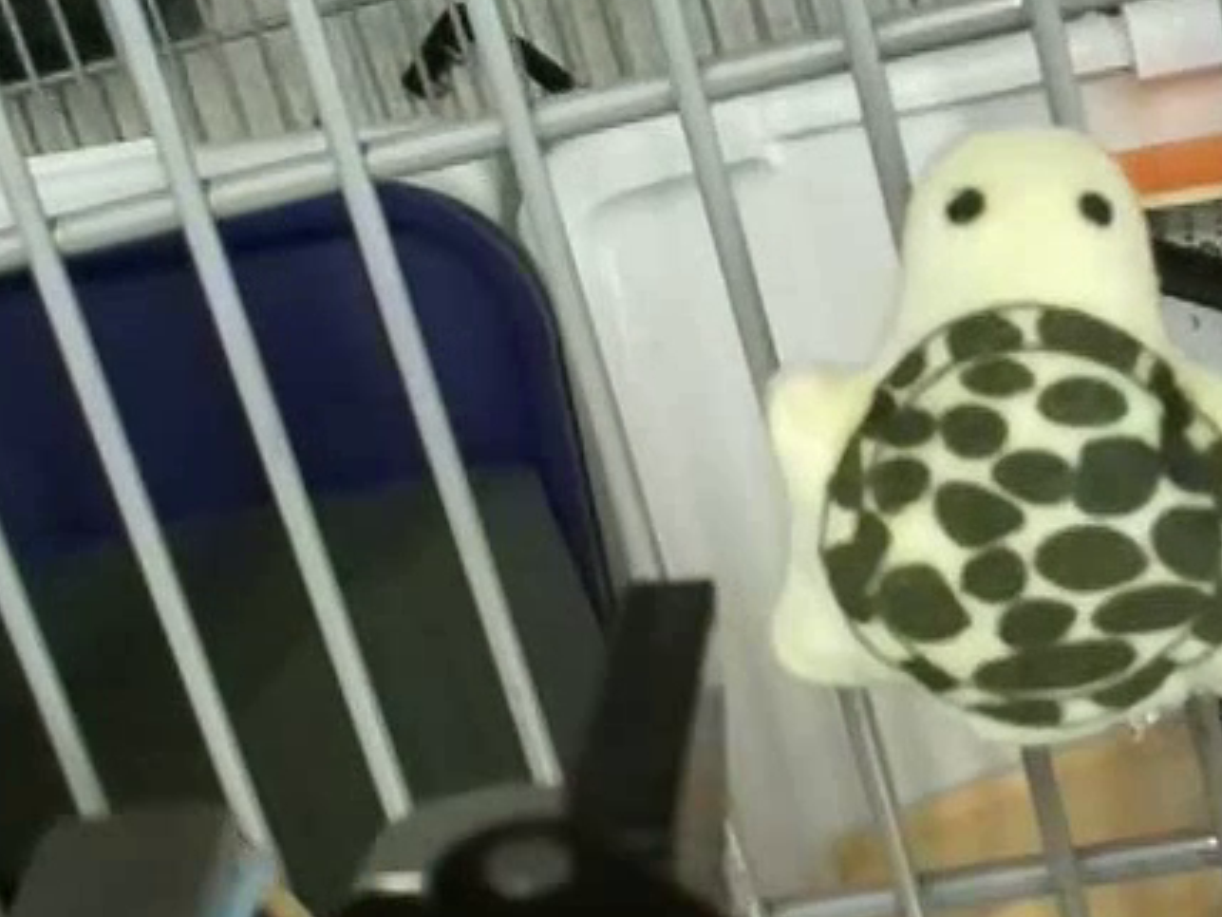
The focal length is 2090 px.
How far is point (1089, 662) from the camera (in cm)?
21.1
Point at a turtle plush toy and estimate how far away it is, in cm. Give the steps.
Location: (1043, 479)
Opposite edges: (1003, 131), (1069, 737)
Span in the image = sqrt((1069 - 1003)^2 + (737 - 131)^2) = 610 px
Real span ≈ 6.3 cm
Distance from the camera = focal length * real span / span in the image = 2090 * 6.3 / 610 = 21.6 cm
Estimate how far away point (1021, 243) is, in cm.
21.0
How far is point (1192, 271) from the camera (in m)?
0.59
